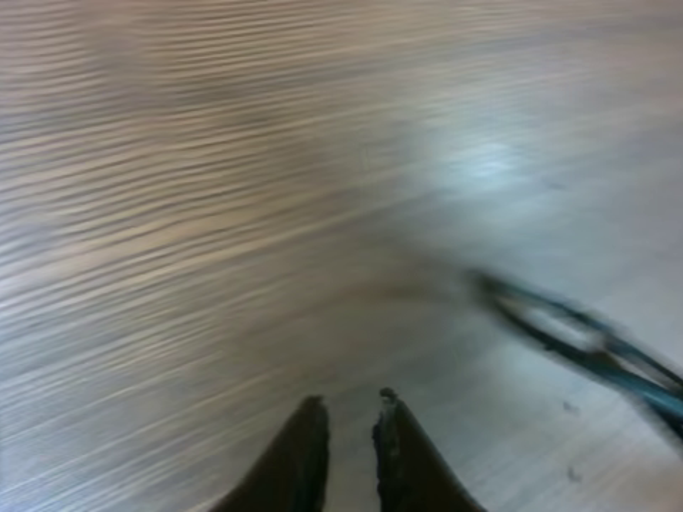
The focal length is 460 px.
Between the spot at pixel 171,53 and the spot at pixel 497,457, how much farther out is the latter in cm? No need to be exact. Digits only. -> 6
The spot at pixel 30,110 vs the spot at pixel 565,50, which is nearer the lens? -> spot at pixel 30,110
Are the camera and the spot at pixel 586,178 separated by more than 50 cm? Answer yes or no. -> No.
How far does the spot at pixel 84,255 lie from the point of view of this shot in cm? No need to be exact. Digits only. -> 15
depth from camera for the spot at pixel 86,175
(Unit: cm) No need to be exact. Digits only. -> 15
